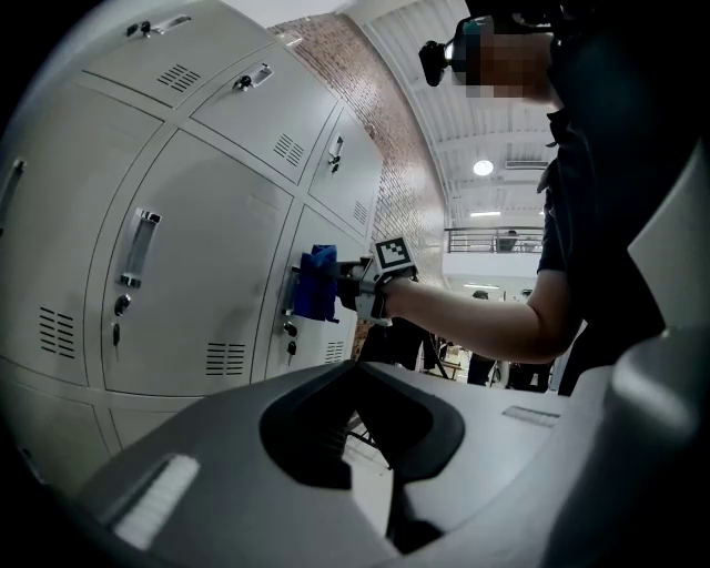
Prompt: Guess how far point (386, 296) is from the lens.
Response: 29.3 centimeters

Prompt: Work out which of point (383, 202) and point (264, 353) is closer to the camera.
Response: Point (264, 353)

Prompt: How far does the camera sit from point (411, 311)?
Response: 28.3 centimeters

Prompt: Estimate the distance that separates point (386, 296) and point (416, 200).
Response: 270.9 centimeters

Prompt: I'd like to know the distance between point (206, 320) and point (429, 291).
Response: 37.5 centimeters

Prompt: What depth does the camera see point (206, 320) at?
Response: 21.3 centimeters

